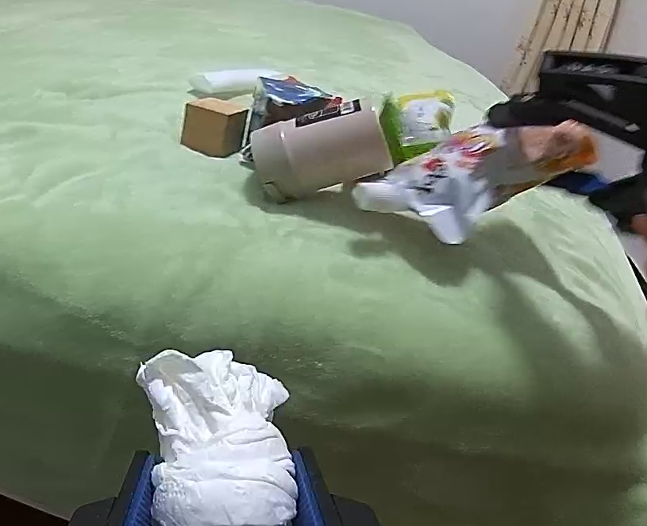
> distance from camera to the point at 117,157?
~0.298 metres
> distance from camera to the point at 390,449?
~0.248 metres
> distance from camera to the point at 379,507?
~0.273 metres
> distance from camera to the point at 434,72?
~0.898 metres
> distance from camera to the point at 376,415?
~0.239 metres
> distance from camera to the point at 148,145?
~0.321 metres
